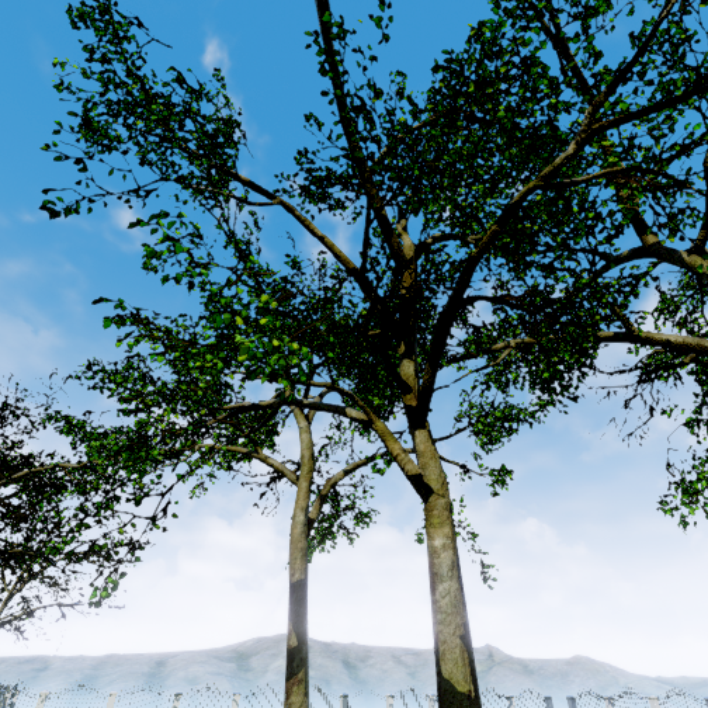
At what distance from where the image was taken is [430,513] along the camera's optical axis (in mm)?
9622

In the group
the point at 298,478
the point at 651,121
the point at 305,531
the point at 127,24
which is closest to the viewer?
the point at 651,121

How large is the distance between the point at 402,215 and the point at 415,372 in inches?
250

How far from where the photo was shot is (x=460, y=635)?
7941 millimetres

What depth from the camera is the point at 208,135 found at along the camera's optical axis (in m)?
12.4

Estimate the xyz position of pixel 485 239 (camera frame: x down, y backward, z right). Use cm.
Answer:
(-260, -1031, 302)

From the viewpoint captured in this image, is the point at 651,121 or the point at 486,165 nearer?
the point at 651,121

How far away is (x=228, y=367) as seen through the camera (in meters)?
8.57

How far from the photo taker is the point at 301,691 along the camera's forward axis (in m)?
19.2

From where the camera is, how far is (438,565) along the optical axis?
29.0 ft

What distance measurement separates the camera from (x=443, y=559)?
8.87m

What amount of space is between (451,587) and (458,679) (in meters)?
1.48

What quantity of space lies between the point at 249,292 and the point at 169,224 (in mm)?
2076

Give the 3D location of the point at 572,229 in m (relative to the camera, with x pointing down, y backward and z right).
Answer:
(-3.59, -13.05, 6.37)

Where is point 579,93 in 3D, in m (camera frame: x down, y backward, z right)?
(-6.10, -10.63, 5.31)

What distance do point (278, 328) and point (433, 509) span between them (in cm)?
529

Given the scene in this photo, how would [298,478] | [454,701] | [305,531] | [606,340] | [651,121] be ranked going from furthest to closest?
[298,478] → [305,531] → [606,340] → [651,121] → [454,701]

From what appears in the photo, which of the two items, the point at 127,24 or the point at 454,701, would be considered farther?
the point at 127,24

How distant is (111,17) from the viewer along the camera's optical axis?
12.7 metres

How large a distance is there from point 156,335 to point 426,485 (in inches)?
257

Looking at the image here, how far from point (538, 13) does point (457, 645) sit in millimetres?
14475

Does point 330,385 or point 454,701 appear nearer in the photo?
point 454,701

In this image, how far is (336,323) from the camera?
25.9m
